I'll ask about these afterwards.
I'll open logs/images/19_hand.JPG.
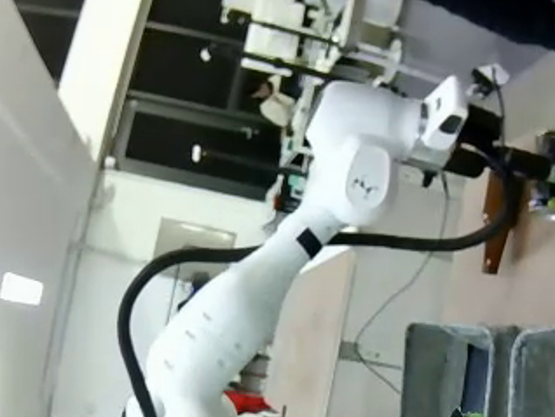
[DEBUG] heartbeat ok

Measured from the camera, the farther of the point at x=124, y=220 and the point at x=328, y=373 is the point at x=124, y=220.
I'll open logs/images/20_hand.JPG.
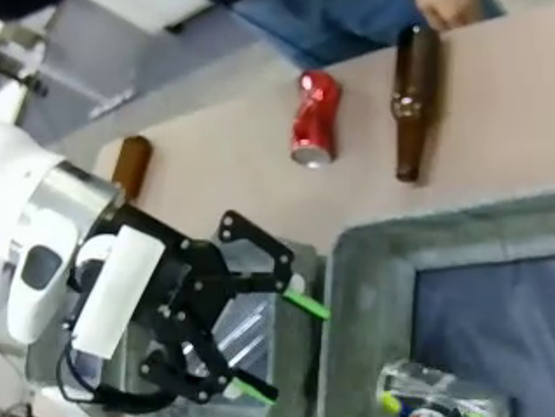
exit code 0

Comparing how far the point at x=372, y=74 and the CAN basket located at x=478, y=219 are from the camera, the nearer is the CAN basket located at x=478, y=219.
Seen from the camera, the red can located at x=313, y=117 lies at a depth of 0.82 m.
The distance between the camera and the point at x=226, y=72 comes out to 2.70 m.
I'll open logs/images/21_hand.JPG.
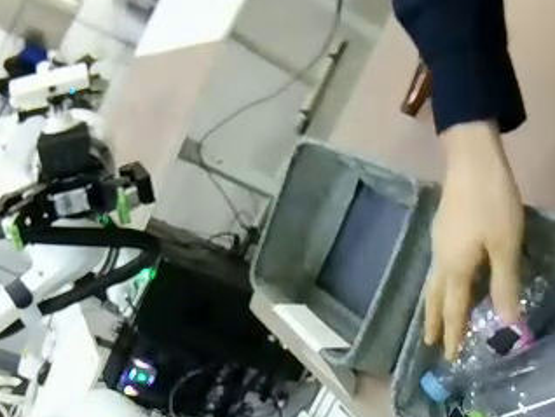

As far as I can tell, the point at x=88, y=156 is 0.60 m from the camera.
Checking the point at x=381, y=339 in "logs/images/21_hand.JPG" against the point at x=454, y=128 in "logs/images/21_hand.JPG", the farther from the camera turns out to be the point at x=381, y=339 in "logs/images/21_hand.JPG".
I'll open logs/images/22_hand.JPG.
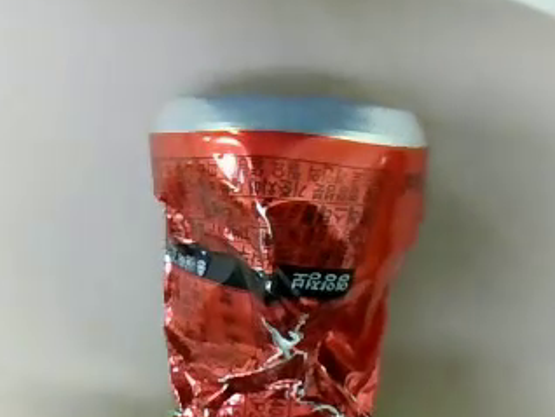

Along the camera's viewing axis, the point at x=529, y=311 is 0.12 m out.
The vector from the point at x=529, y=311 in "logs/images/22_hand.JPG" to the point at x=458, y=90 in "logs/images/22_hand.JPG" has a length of 0.05 m.
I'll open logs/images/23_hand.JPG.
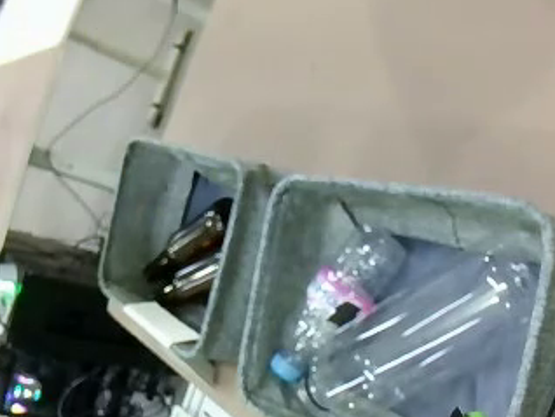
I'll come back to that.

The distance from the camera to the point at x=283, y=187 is 0.57 m.
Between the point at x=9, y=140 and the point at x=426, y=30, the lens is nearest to the point at x=426, y=30.
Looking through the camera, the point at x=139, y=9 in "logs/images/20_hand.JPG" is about 3.09 m away.
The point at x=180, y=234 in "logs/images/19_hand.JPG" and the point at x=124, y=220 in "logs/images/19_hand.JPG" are 0.55 m apart.
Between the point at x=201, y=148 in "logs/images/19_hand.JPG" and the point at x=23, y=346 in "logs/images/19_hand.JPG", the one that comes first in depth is the point at x=23, y=346 in "logs/images/19_hand.JPG".
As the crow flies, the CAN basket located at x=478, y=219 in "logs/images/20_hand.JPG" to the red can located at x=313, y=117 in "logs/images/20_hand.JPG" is 0.33 m.
